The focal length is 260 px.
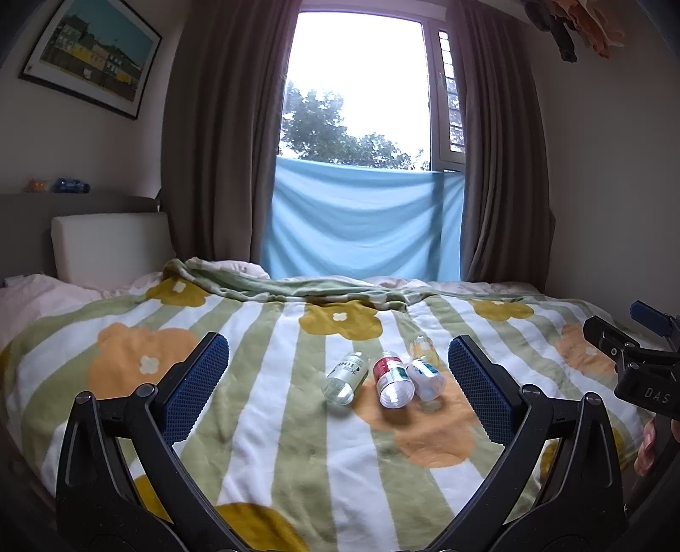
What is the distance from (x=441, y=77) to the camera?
3.959ft

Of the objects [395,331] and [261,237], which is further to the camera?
[261,237]

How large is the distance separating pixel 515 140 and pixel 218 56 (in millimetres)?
1647

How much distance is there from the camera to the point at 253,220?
3.940 feet

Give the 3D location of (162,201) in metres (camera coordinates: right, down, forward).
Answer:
(-0.898, -0.313, 1.086)

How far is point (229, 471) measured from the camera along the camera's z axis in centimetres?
24.5

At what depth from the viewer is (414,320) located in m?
0.798

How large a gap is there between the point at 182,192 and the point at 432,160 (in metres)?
1.344

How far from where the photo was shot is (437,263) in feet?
4.697

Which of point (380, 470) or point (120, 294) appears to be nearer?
point (380, 470)

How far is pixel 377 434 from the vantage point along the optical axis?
1.144ft

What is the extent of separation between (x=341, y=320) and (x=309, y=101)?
3.838 feet

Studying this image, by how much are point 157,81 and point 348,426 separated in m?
1.676

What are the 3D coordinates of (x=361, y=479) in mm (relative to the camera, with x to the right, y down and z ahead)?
(29, 287, 257)

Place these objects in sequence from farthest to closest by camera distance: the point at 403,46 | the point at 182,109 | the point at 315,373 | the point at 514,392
the point at 403,46, the point at 182,109, the point at 315,373, the point at 514,392

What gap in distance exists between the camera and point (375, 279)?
119.5 cm

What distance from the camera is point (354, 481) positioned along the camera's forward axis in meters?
0.253

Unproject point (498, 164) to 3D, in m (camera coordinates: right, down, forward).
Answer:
(0.813, -0.505, 1.097)

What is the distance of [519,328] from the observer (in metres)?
0.637

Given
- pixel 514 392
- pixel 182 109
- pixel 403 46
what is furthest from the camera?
pixel 403 46

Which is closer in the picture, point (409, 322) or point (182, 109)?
point (409, 322)

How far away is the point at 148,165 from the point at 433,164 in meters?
1.543

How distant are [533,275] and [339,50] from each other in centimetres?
173.8
